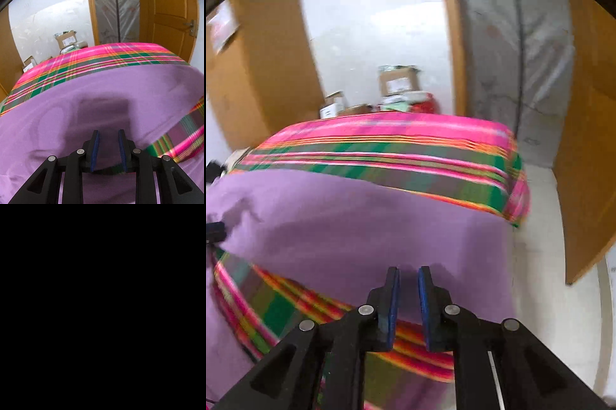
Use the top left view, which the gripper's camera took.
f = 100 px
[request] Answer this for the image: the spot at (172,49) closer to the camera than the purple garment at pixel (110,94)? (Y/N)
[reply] N.
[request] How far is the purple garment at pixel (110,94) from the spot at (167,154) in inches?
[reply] 5.3
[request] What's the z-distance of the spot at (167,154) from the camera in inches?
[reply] 3.7
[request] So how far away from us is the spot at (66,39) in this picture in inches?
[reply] 31.9
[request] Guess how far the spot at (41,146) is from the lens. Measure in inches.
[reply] 4.8
